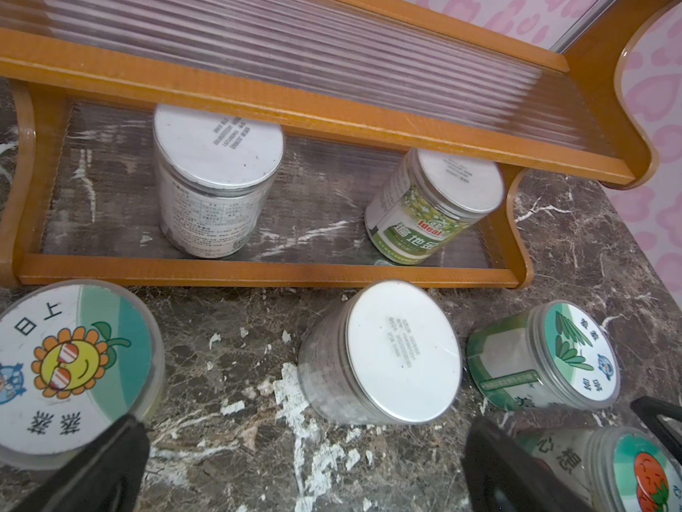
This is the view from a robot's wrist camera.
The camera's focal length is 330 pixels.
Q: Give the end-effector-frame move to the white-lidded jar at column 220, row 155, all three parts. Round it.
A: left: 5 centimeters, then up: 4 centimeters, then forward: 14 centimeters
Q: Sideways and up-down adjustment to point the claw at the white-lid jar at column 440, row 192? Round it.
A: right: 11 centimeters, then up: 0 centimeters
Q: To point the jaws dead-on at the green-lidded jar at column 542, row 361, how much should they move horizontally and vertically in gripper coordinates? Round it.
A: right: 20 centimeters, then down: 11 centimeters
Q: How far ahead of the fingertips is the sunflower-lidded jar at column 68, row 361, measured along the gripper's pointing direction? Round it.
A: ~6 centimeters
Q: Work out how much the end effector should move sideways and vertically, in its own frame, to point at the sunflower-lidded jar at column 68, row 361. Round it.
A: left: 12 centimeters, then down: 3 centimeters
